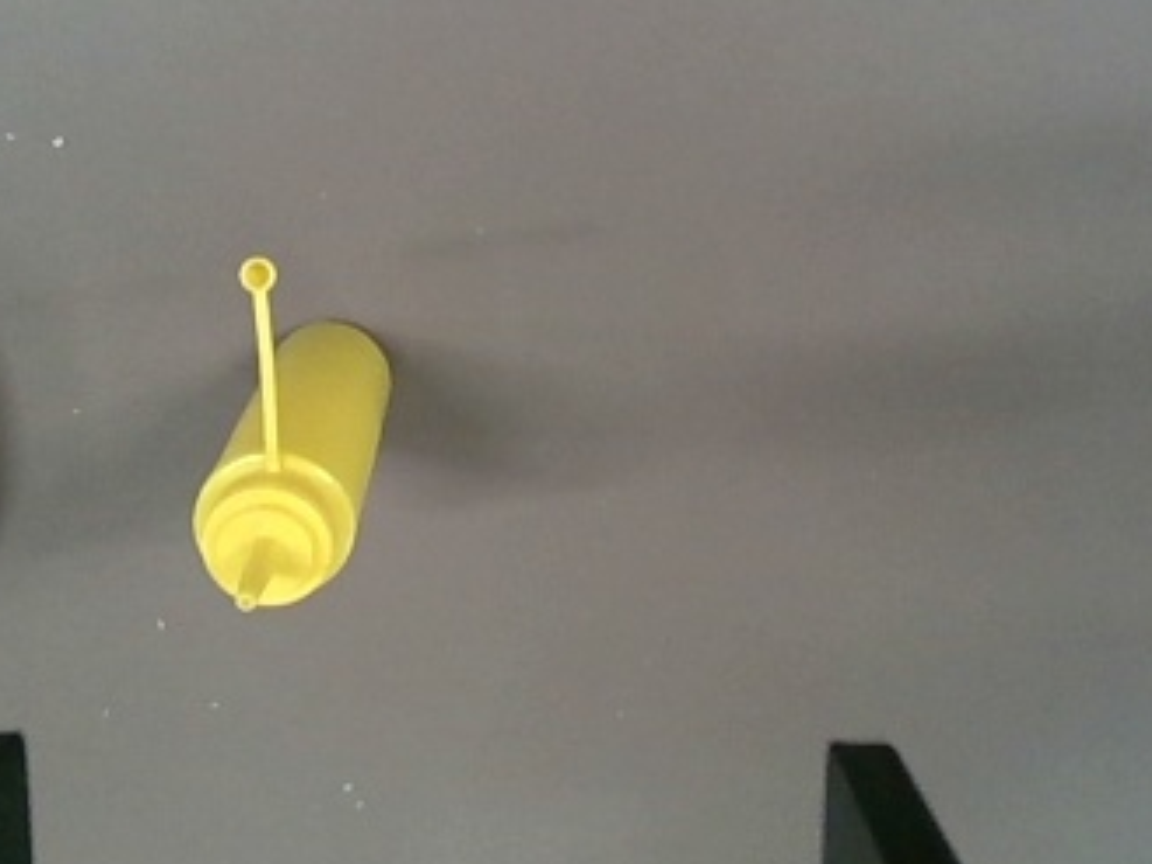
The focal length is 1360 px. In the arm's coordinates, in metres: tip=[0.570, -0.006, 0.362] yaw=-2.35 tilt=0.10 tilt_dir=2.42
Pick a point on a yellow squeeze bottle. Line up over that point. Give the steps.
Yellow squeeze bottle: pixel (285, 498)
Where the gripper would land: (486, 227)
Offset right in the picture ≈ -0.056 m
Offset up in the picture ≈ -0.051 m
Picture right, in the arm's axes = (cos(yaw), sin(yaw)) = (cos(-2.35), sin(-2.35)) = (-0.703, -0.711)
Picture up, in the arm's axes = (-sin(yaw), cos(yaw)) = (0.711, -0.703)
Move = offset right × picture right + offset up × picture up = -0.056 × (-0.703, -0.711) + (-0.051) × (0.711, -0.703) = (0.003, 0.076) m
New position = tip + move = (0.570, -0.006) + (0.003, 0.076) = (0.573, 0.070) m
Distance to move = √(0.003² + 0.076²) = 0.076 m
Lined up before the move (within 0.02 m)? 0.076 ≥ 0.02, so no
